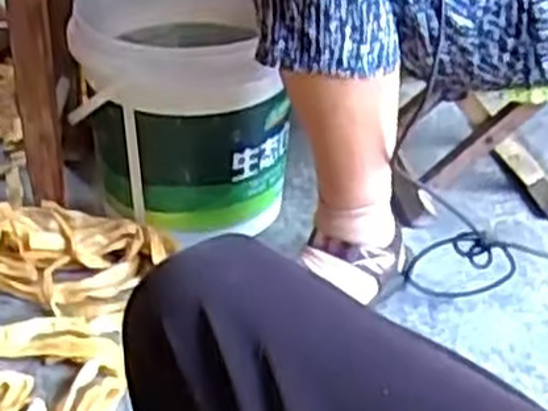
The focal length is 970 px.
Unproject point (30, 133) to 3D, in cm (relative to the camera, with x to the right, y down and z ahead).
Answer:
(-27.7, -8.2, 109.3)

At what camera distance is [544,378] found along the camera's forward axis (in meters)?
0.982

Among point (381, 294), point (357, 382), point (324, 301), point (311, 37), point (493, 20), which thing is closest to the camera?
point (357, 382)

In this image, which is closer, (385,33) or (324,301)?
(324,301)

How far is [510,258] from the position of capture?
1081 millimetres

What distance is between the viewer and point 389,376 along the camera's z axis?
15.58 inches

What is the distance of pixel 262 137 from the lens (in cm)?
109.4

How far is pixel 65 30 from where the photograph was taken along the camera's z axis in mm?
1058

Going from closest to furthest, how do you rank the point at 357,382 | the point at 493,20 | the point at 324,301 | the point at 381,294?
the point at 357,382 → the point at 324,301 → the point at 493,20 → the point at 381,294

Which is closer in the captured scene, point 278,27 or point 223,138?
point 278,27

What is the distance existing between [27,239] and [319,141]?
0.358 metres

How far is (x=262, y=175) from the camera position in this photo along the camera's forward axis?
1.134 metres

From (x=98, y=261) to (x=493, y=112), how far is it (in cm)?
52.3

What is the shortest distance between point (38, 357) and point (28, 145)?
10.80 inches

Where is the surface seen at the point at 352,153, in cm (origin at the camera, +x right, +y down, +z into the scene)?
(7.4, -4.9, 93.1)

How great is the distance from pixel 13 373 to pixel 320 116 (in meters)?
0.388

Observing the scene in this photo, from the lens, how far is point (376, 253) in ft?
3.350

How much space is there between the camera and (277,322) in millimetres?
405

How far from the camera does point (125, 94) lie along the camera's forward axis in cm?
99.6

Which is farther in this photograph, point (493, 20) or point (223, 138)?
point (223, 138)

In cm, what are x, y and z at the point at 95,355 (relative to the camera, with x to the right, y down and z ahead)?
(-17.9, 15.0, 96.0)

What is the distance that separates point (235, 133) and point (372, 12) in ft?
0.891

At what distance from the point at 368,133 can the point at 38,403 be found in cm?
39.7
